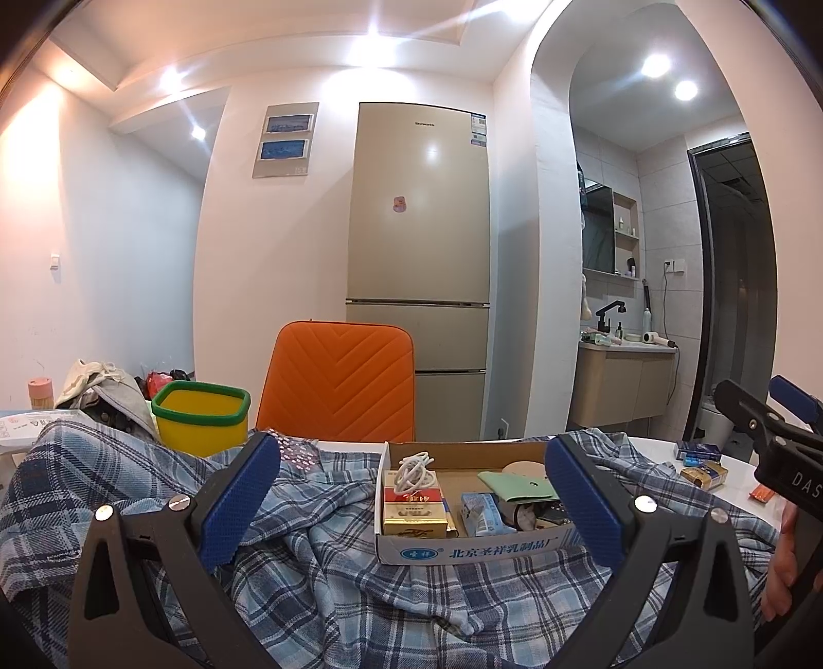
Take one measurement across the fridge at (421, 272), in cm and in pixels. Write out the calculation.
Actual span ≈ 49.9 cm
Opposite edges: (348, 269), (489, 275)
Apparent span = sqrt((489 - 348)^2 + (275 - 269)^2) = 141 px
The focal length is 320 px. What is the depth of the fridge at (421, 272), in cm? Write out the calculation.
Depth = focal length * actual span / apparent span = 320 * 49.9 / 141 = 113.2 cm
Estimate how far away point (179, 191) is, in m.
2.37
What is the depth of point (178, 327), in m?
2.66
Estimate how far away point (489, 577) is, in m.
0.21
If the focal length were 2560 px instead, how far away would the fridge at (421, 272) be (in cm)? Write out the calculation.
Depth = focal length * actual span / apparent span = 2560 * 49.9 / 141 = 906.0 cm
